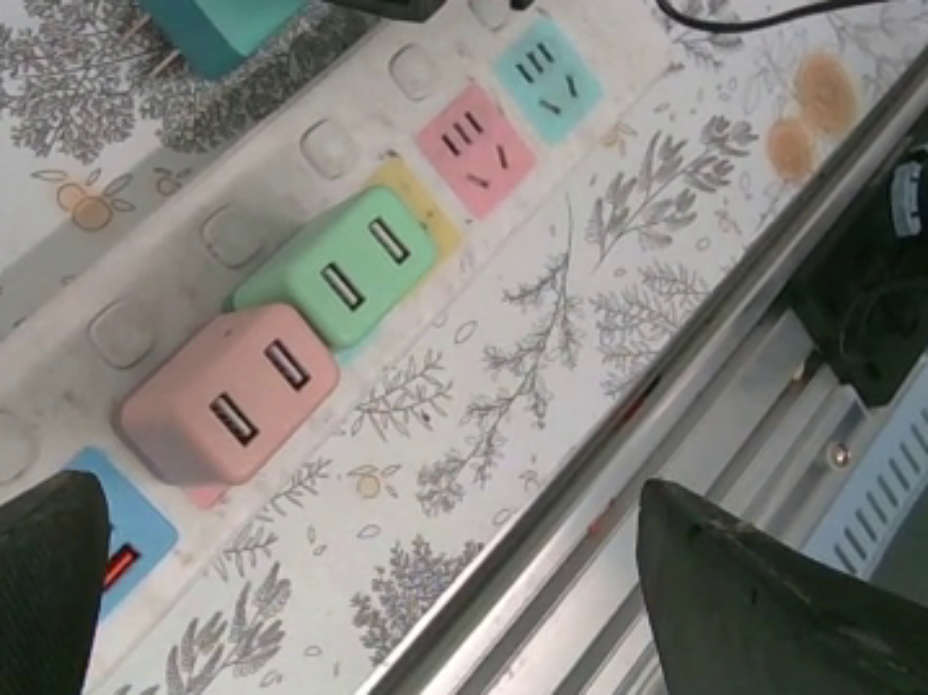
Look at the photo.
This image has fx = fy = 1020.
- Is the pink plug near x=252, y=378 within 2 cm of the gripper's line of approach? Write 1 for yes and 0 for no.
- 0
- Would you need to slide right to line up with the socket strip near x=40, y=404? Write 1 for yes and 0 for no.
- 0
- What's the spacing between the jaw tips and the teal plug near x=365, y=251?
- Close to 10.5 cm.
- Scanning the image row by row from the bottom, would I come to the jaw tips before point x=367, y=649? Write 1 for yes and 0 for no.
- 0.
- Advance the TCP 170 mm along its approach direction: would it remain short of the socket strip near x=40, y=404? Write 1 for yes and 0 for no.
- 0
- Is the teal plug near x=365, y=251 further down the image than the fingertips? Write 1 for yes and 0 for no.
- 0.
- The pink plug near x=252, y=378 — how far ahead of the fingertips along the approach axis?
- Roughly 6.1 cm ahead of the tips.
